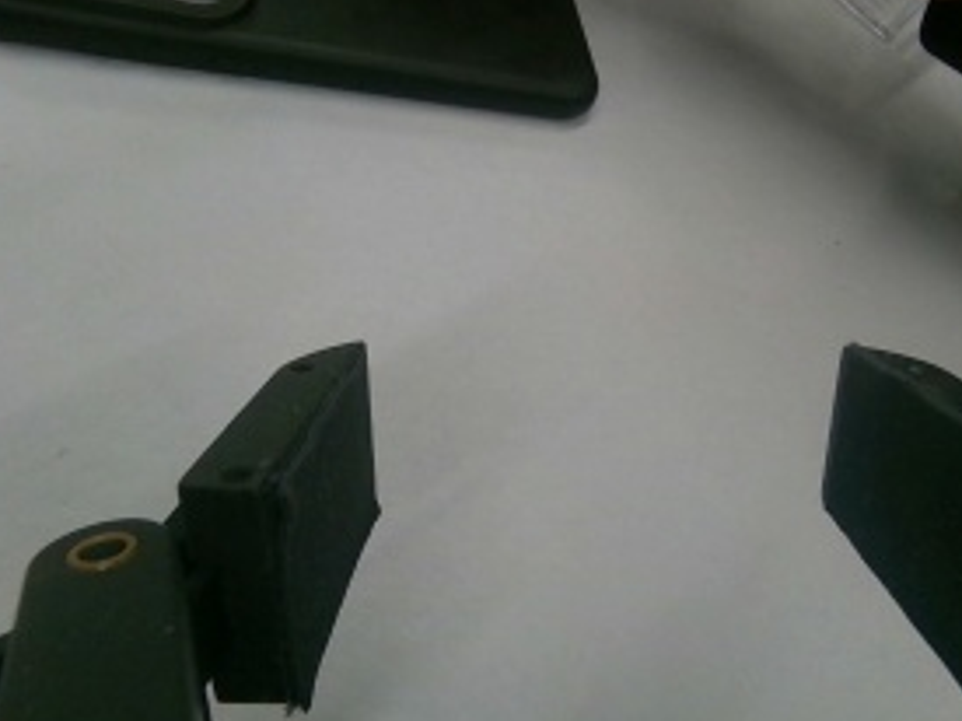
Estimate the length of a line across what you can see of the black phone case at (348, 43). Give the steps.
Actual span ≈ 14.7 cm
Opposite edges: (33, 43), (585, 43)
Span in the image = 585 − 33 = 552 px
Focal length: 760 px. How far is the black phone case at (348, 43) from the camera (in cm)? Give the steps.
Depth = focal length × actual span ÷ span in the image = 760 × 14.7 ÷ 552 = 20.2 cm
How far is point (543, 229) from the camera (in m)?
0.21
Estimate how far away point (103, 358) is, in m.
0.15
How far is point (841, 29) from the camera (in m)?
0.31
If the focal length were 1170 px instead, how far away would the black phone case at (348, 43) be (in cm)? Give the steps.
Depth = focal length × actual span ÷ span in the image = 1170 × 14.7 ÷ 552 = 31.2 cm
